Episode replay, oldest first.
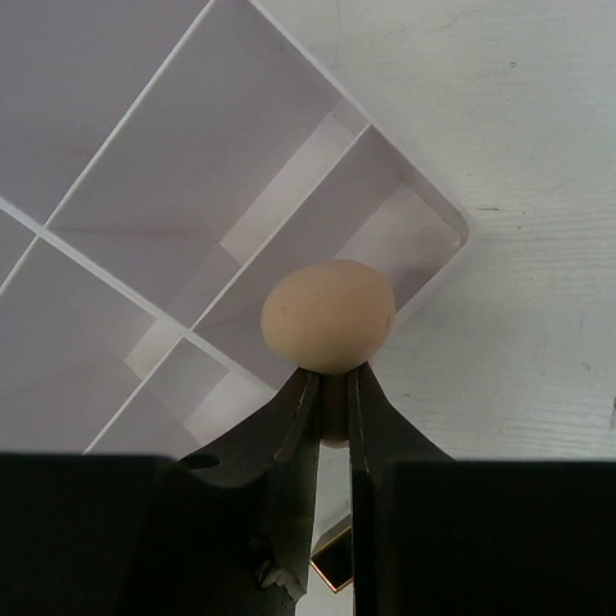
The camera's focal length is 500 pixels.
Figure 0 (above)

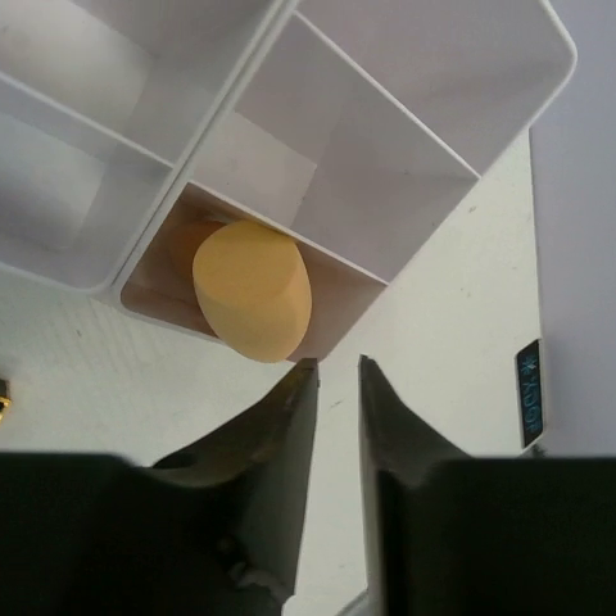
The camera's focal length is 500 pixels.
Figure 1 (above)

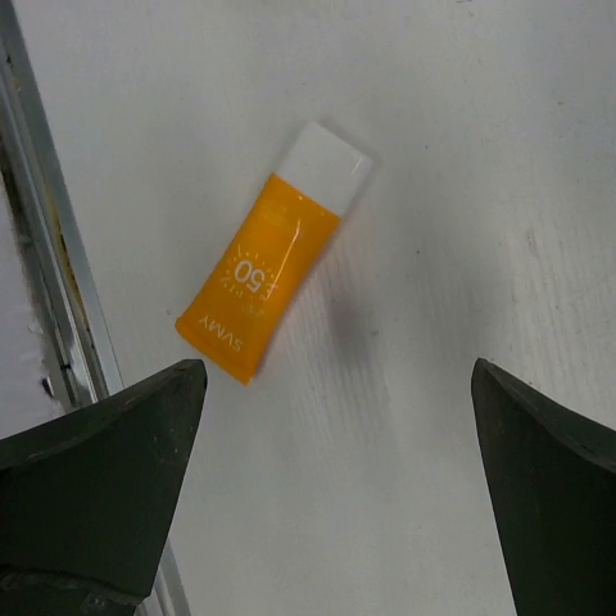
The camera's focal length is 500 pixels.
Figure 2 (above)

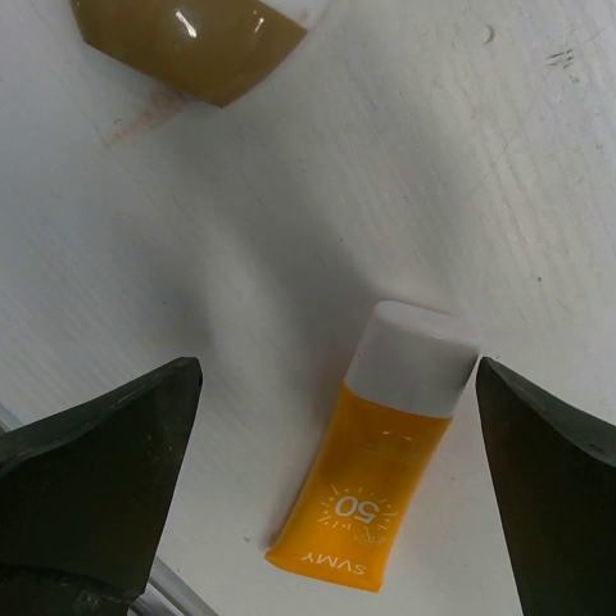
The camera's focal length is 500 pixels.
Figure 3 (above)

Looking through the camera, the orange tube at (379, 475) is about 15.6 cm away.
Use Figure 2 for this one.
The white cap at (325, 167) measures 3.1 cm across.
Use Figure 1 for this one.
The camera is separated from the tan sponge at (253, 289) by 17.5 cm.
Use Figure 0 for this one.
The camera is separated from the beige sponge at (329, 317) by 13.4 cm.
